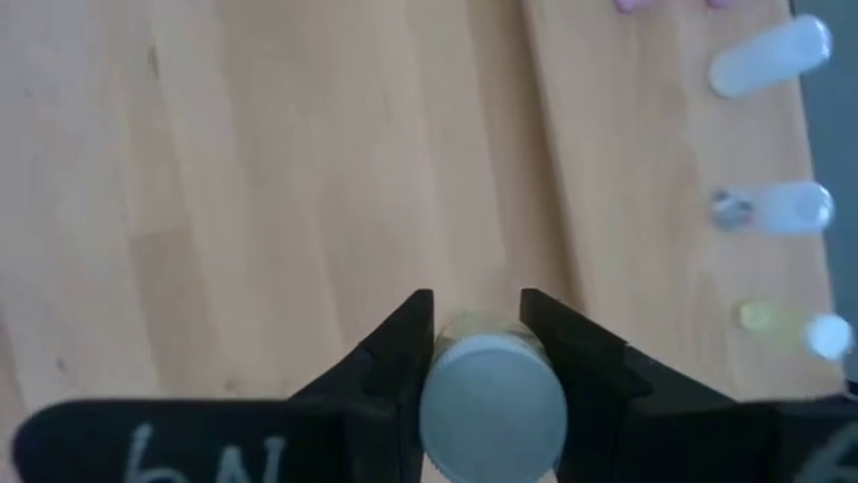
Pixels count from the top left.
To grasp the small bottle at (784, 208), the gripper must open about 3.3cm.
